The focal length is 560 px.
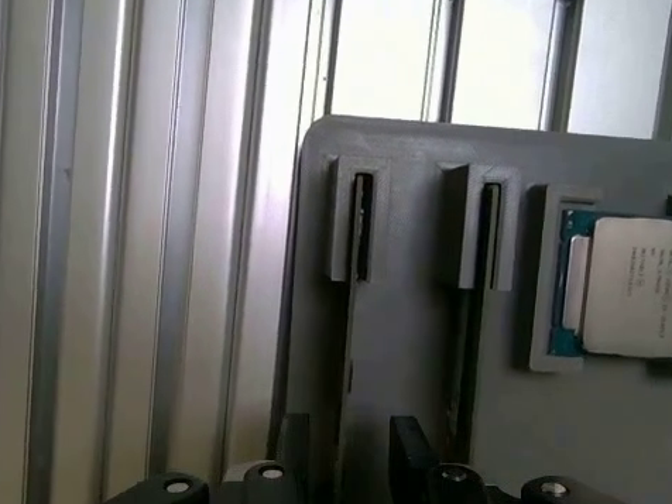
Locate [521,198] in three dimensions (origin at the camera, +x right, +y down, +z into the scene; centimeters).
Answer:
(5.9, -1.7, 18.2)

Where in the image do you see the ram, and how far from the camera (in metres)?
[345, 353], 0.166 metres

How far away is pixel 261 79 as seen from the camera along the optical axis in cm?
18.2

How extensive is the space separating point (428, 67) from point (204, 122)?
0.08 metres

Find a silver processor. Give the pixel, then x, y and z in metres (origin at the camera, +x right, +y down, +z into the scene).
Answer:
[641, 285], at (0.093, 0.010, 0.173)

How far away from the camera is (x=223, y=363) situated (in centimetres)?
18.4

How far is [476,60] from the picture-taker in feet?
0.62

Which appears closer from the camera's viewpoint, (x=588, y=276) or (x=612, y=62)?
(x=588, y=276)

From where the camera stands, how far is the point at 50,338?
7.02 inches

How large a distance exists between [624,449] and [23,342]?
0.20 m

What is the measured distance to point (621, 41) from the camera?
0.634 ft

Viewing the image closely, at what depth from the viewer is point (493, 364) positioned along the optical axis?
0.601 feet

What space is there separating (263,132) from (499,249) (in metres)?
0.08

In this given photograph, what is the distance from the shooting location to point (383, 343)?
0.18 meters

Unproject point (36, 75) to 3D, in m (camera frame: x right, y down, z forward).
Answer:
(-0.096, -0.057, 0.174)

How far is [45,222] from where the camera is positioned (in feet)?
0.58

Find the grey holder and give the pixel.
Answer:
[420, 168]

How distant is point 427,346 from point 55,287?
124mm
